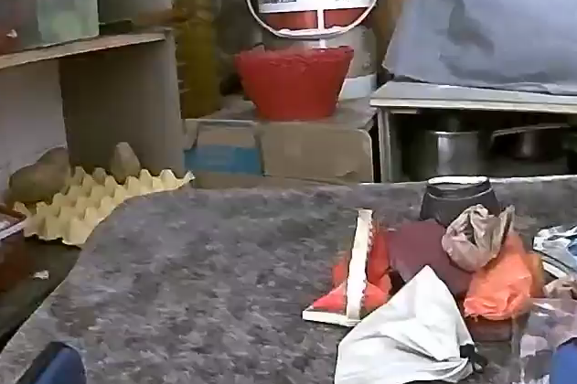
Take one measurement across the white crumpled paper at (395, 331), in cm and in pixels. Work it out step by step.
True span ≈ 8.0 cm
Endpoints: (340, 341), (463, 321)
Span in pixels = √((463 − 340)² + (341 − 321)²) = 125 px
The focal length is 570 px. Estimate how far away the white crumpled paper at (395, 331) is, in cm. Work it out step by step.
Distance = focal length × true span / span in pixels = 570 × 8.0 / 125 = 36.5 cm
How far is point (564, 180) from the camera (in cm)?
66.3
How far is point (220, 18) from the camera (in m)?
1.282
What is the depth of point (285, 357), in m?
0.366
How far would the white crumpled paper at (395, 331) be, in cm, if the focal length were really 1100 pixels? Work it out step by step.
Distance = focal length × true span / span in pixels = 1100 × 8.0 / 125 = 70.4 cm
